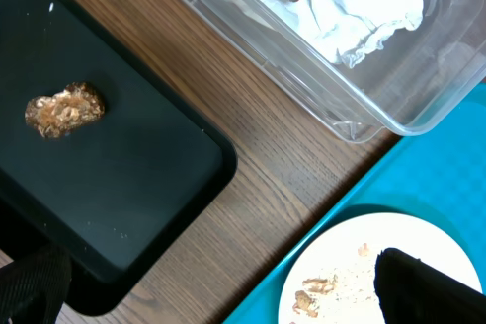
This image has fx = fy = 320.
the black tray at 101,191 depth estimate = 294 millimetres
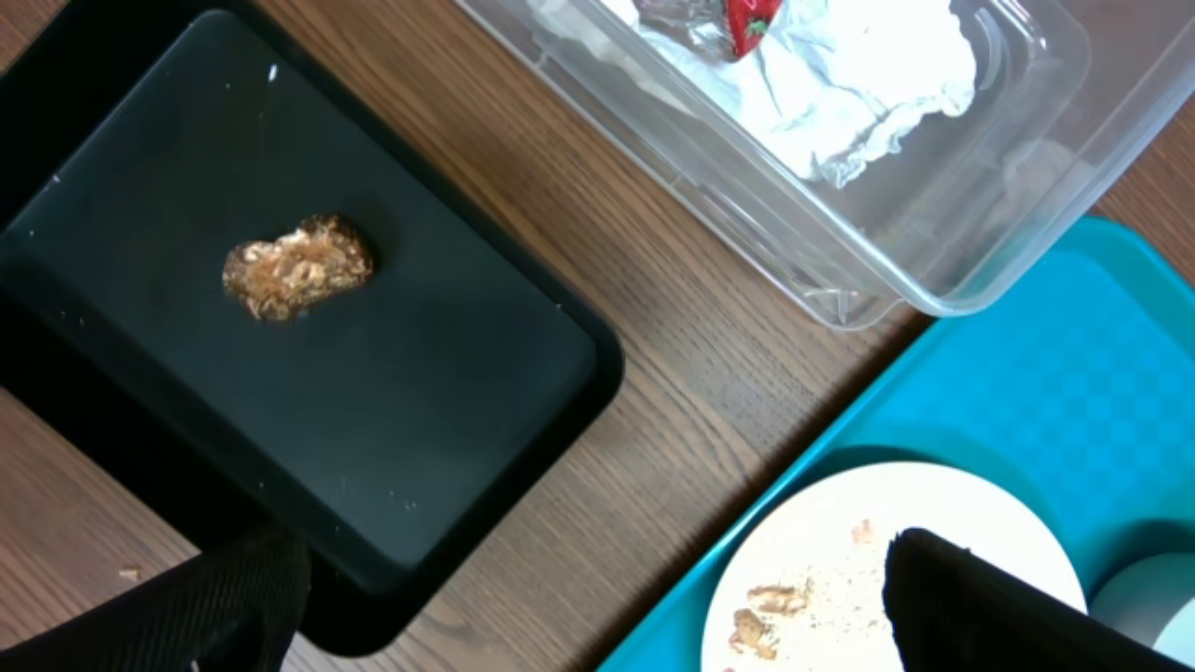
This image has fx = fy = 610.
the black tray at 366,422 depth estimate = 296 millimetres
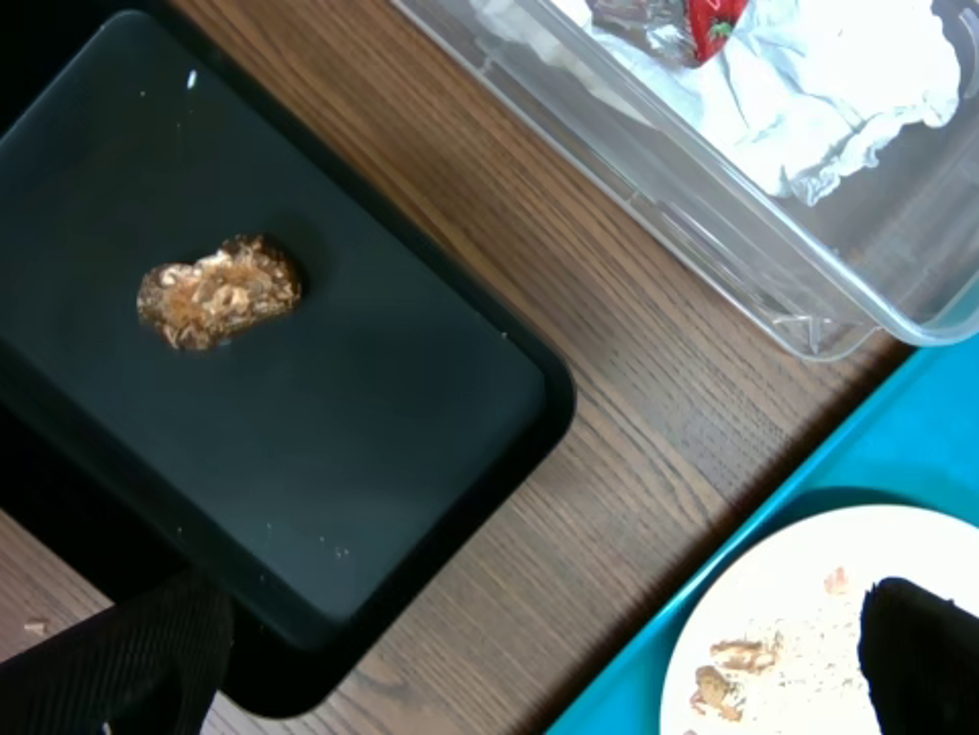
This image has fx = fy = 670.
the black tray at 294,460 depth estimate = 294 millimetres
